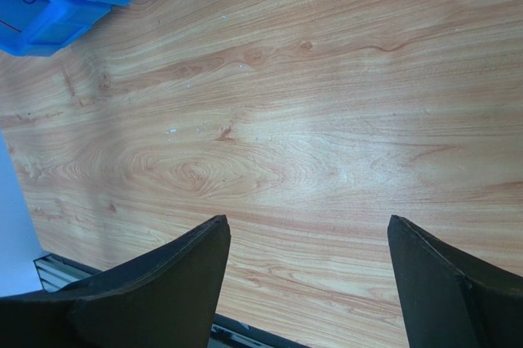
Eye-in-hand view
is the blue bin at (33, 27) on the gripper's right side no
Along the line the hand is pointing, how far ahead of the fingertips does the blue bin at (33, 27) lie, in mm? 241 mm
